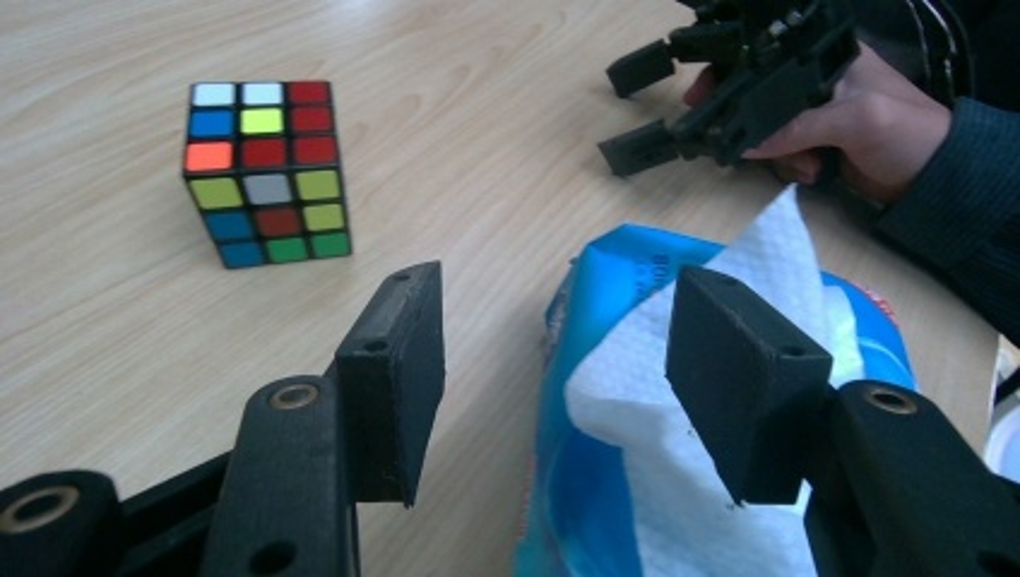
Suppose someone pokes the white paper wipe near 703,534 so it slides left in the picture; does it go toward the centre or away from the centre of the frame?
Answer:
Toward the centre.
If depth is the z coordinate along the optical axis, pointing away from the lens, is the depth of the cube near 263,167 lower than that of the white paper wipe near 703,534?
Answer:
No.
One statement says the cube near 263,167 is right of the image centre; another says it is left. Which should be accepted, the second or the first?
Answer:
The second.
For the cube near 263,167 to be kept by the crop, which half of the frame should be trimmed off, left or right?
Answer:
Right.
